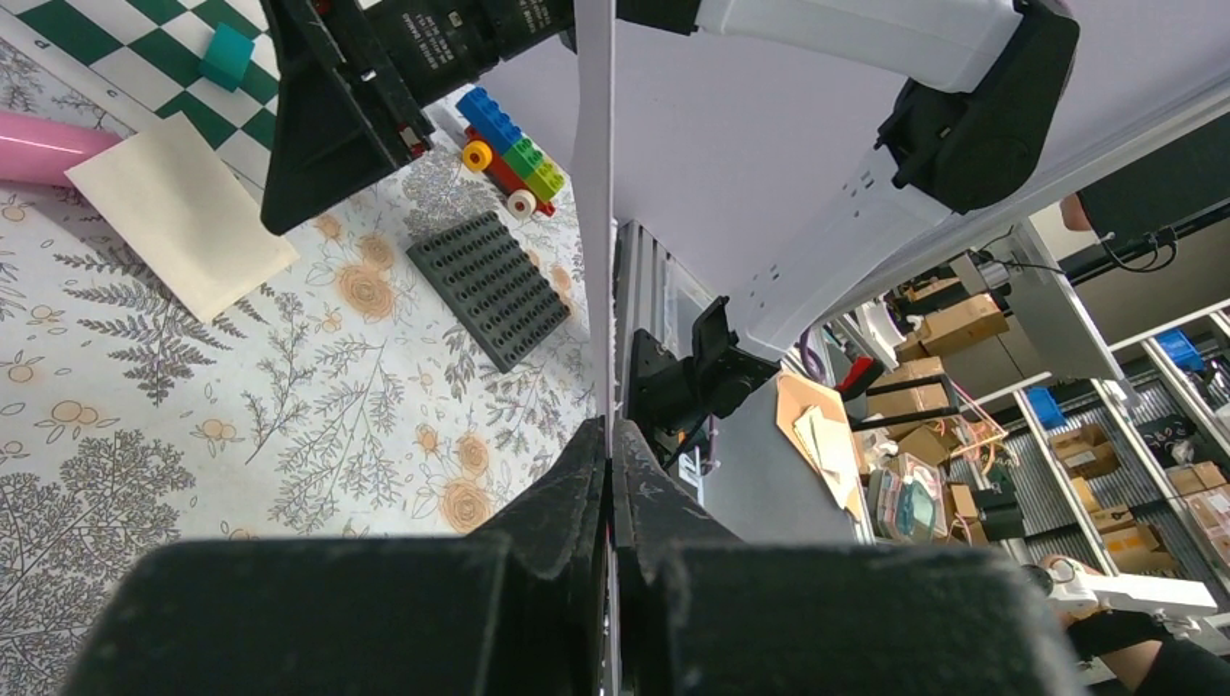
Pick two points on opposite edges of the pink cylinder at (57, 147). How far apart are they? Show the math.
True span ≈ 3.1 cm
Edge pixels: (52, 184), (61, 123)
Span in the image = √((61 - 52)² + (184 - 123)²) = 62 px
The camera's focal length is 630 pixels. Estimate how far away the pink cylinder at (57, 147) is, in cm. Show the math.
Depth = focal length · true span / span in the image = 630 · 3.1 / 62 = 31.5 cm
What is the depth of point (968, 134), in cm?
38.3
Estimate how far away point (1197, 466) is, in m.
3.194
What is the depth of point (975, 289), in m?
1.046
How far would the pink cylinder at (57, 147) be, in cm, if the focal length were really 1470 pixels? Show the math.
Depth = focal length · true span / span in the image = 1470 · 3.1 / 62 = 73.5 cm
